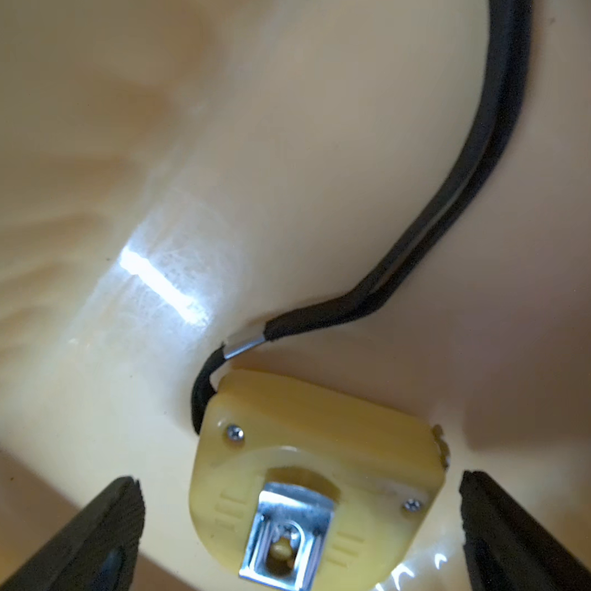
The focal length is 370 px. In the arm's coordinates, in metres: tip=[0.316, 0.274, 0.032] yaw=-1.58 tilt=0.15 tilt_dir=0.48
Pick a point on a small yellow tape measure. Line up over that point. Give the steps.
Small yellow tape measure: pixel (320, 434)
Going straight down, the gripper lands at: (299, 506)
Error right in the picture ≈ 0.005 m
Error up in the picture ≈ 0.020 m
Picture right, in the arm's axes = (cos(yaw), sin(yaw)) = (cos(-1.58), sin(-1.58)) = (-0.009, -1.000)
Picture up, in the arm's axes = (-sin(yaw), cos(yaw)) = (1.000, -0.009)
Move = error right * picture right + error up * picture up = 0.005 * (-0.009, -1.000) + 0.020 * (1.000, -0.009) = (0.020, -0.005) m
Goal = tip + move = (0.316, 0.274) + (0.020, -0.005) = (0.336, 0.269) m
Length of the move = sqrt(0.020^2 + (-0.005)^2) = 0.021 m
Lined up already (within 0.02 m)? 0.021 >= 0.02, so no
